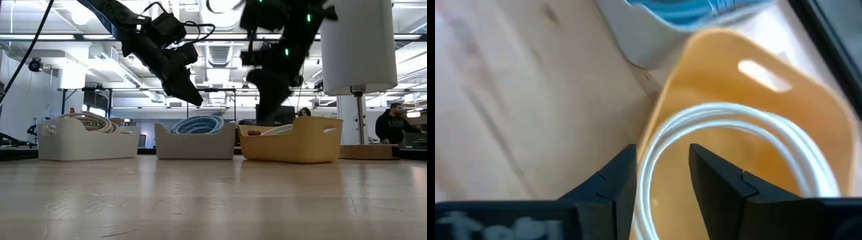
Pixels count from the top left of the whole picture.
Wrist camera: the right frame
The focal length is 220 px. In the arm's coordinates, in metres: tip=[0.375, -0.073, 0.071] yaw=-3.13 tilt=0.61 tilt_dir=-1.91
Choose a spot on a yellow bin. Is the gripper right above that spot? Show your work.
Yellow bin: pixel (728, 66)
Going straight down, the gripper lands at: (649, 158)
Offset right in the picture ≈ 0.063 m
Offset up in the picture ≈ 0.071 m
Picture right, in the arm's axes = (cos(yaw), sin(yaw)) = (cos(-3.13), sin(-3.13)) = (-1.000, -0.012)
Picture up, in the arm's axes = (-sin(yaw), cos(yaw)) = (0.012, -1.000)
Move = offset right · picture right + offset up · picture up = 0.063 · (-1.000, -0.012) + 0.071 · (0.012, -1.000) = (-0.062, -0.072) m
Goal = tip + move = (0.375, -0.073) + (-0.062, -0.072) = (0.313, -0.145) m
Length of the move = √((-0.062)² + (-0.072)²) = 0.095 m
Lined up (within 0.02 m)? 0.095 ≥ 0.02, so no
